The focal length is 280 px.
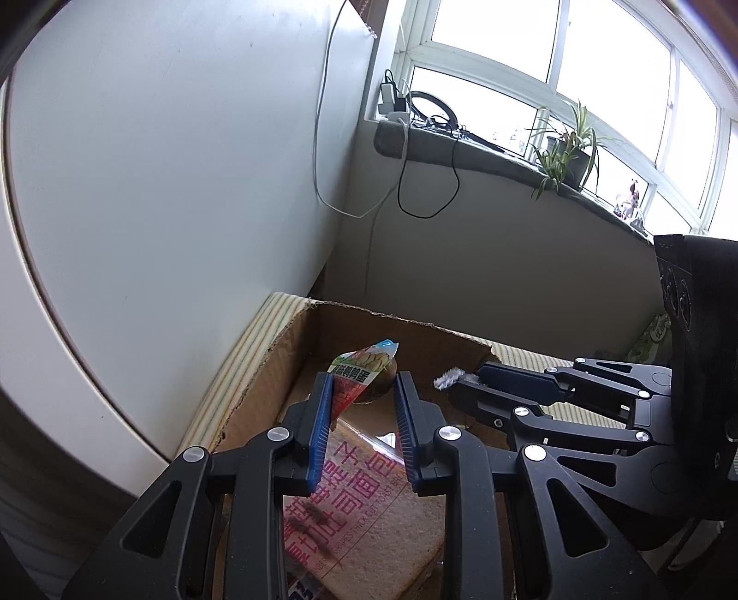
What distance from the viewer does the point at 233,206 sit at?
0.20m

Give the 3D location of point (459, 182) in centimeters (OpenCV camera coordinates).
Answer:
(21.2, -27.4, 55.8)

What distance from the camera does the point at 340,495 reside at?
0.11 meters

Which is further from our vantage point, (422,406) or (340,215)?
(340,215)

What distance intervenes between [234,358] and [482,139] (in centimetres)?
120.2

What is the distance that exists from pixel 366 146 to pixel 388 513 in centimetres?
62.5

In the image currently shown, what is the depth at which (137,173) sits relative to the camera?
0.305 ft

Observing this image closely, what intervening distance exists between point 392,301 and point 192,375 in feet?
2.01

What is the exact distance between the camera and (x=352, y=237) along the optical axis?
0.67 metres

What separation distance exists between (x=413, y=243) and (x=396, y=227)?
56mm

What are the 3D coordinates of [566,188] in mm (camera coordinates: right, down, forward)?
(477, -279, 498)

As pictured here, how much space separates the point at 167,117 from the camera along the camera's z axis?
0.10 m

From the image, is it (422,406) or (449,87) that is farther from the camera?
(449,87)

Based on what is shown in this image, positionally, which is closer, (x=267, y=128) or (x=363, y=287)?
(x=267, y=128)

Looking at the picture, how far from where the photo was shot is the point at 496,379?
0.506ft

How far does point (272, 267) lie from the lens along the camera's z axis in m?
0.32

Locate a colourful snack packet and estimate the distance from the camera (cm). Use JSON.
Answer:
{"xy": [361, 375], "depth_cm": 10.9}

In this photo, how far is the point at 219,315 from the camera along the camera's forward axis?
22.3cm
